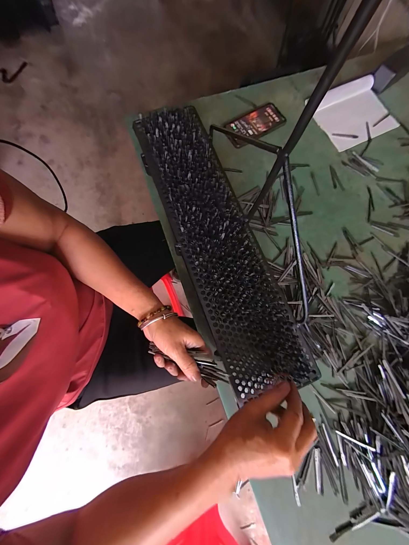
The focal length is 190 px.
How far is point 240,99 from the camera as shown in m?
0.511

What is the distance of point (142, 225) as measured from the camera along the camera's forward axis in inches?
20.30

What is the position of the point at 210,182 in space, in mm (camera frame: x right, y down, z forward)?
(12, -173, 360)

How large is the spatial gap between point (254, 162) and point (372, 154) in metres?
0.313

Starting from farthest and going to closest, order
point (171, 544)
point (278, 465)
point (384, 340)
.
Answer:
point (171, 544) → point (384, 340) → point (278, 465)

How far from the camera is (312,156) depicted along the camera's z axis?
1.624ft

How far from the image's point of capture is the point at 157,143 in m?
0.387

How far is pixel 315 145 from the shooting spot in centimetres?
49.2

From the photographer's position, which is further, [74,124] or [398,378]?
[74,124]

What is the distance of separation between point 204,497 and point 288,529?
0.249 metres

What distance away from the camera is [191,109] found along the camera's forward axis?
0.400 m

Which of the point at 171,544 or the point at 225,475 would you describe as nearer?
the point at 225,475

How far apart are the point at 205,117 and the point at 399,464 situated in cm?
82.4

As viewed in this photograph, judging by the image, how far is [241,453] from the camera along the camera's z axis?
0.208m

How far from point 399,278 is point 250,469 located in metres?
0.479

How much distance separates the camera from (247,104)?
513 millimetres

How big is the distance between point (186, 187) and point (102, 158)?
1.235 metres

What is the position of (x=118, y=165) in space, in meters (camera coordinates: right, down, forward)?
(-0.535, -0.666, 1.168)

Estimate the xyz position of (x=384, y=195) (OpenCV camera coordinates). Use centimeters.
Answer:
(44.4, -18.9, 46.1)

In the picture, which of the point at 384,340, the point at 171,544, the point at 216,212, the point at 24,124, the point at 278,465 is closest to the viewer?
the point at 278,465

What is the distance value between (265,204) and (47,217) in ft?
1.356

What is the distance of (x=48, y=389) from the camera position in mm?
219

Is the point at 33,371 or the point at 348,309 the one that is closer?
the point at 33,371
